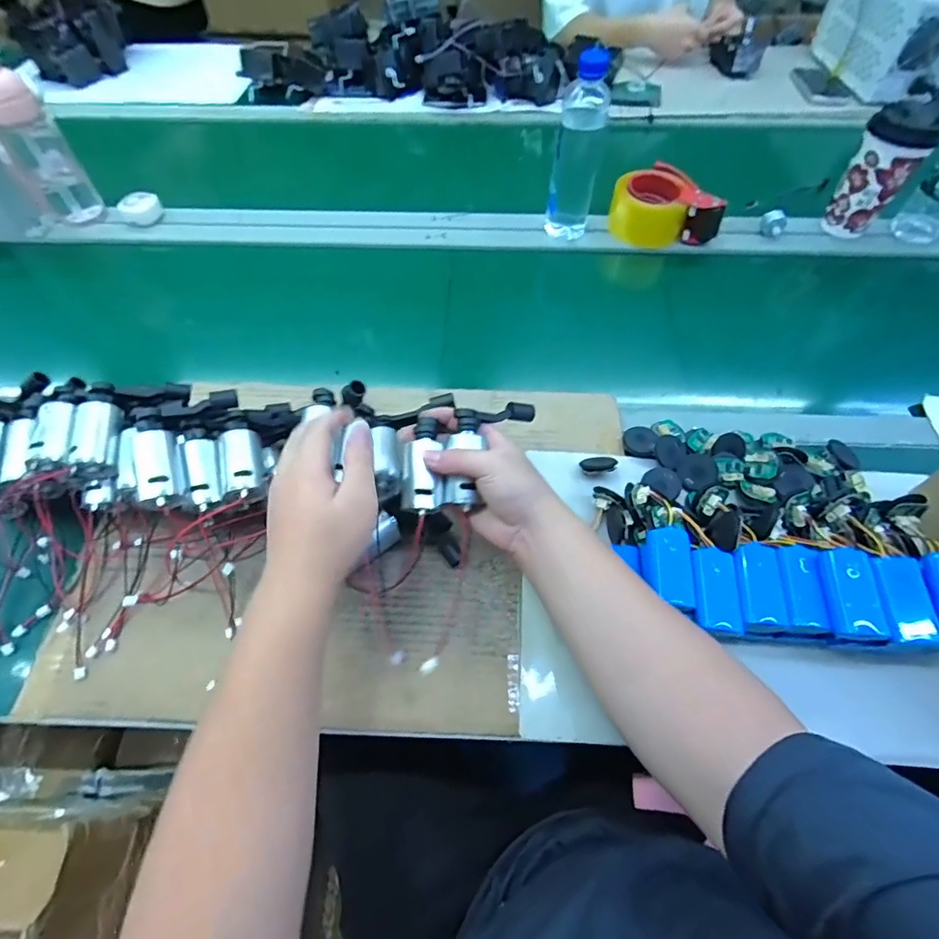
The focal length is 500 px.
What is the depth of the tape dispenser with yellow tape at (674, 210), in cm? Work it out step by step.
Edge pixels: (609, 205), (726, 205)
Real size ≈ 17.1 cm
Size in the image = 726 − 609 = 117 px
Depth = focal length × real size / size in the image = 500 × 17.1 / 117 = 73.1 cm
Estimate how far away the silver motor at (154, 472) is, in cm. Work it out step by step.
Edge pixels: (153, 429), (160, 507)
Real size ≈ 6.4 cm
Size in the image = √((160 − 153)² + (507 − 429)²) = 78 px
Depth = focal length × real size / size in the image = 500 × 6.4 / 78 = 41.0 cm
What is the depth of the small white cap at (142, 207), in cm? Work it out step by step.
Edge pixels: (116, 208), (164, 208)
Real size ≈ 7.4 cm
Size in the image = 164 − 116 = 48 px
Depth = focal length × real size / size in the image = 500 × 7.4 / 48 = 77.1 cm
